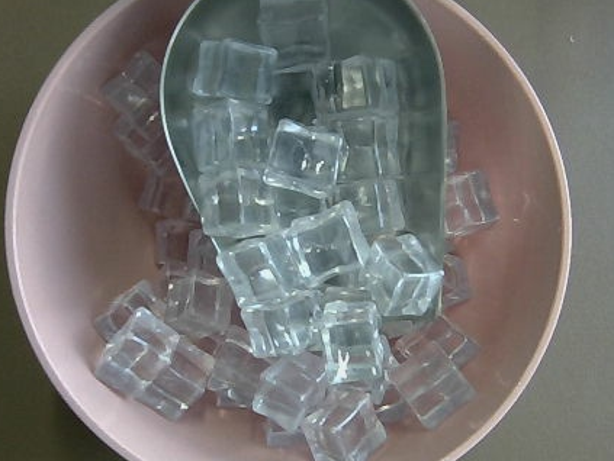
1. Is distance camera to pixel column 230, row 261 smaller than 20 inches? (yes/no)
Yes
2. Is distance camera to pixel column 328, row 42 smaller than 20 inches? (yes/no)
Yes
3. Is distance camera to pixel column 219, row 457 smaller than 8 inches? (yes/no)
No
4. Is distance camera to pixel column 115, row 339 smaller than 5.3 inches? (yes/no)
No
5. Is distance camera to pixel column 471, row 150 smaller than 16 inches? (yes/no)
Yes
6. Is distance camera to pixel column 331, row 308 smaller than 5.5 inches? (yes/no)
No
